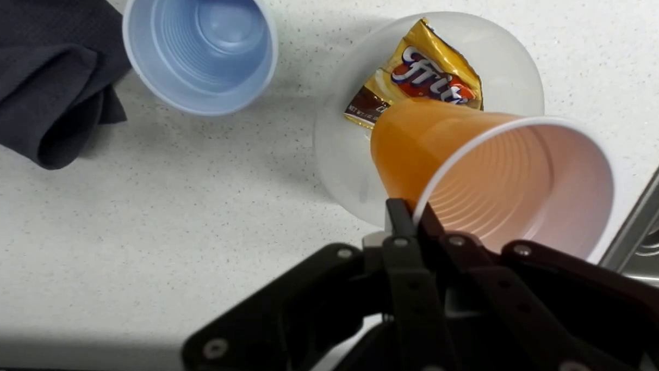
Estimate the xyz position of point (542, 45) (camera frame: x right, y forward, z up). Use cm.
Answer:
(21.1, 39.1, 13.8)

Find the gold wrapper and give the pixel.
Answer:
(419, 73)

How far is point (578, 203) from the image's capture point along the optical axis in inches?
7.10

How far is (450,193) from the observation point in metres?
0.238

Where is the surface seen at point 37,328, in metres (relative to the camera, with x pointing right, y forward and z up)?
(-0.390, 0.536, -0.191)

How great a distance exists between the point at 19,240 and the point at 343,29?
43.6 cm

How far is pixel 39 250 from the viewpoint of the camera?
47.3 cm

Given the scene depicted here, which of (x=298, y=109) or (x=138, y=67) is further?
(x=298, y=109)

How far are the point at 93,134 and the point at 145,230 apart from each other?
0.405 feet

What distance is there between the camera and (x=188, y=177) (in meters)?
0.438

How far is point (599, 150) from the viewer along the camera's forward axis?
0.517 ft

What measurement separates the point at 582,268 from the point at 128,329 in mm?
581

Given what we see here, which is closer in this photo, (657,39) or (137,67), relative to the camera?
(137,67)

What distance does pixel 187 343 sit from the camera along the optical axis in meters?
0.088

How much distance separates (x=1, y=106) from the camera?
0.340 meters

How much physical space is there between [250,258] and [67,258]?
0.217 metres

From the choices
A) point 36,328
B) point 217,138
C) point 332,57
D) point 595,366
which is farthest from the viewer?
point 36,328

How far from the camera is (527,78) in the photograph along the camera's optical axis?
1.119 feet
